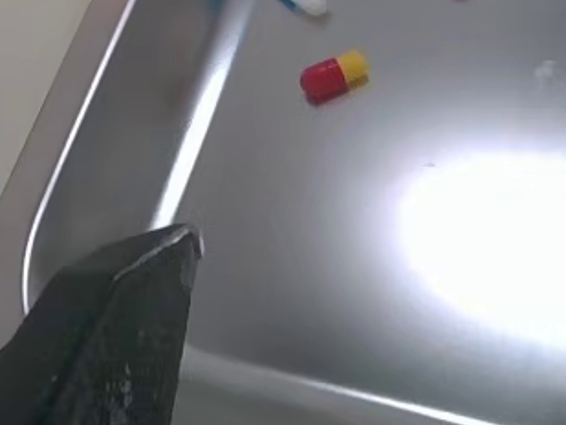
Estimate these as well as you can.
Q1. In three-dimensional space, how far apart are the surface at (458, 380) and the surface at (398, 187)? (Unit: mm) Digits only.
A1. 48

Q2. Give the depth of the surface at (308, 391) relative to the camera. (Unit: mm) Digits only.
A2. 162

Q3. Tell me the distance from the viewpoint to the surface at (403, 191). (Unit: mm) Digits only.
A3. 174

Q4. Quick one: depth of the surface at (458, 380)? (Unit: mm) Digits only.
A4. 155

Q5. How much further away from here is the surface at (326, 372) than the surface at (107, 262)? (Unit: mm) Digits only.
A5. 79

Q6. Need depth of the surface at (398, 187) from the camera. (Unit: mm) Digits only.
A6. 175

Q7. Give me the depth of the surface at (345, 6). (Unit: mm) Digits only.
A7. 198

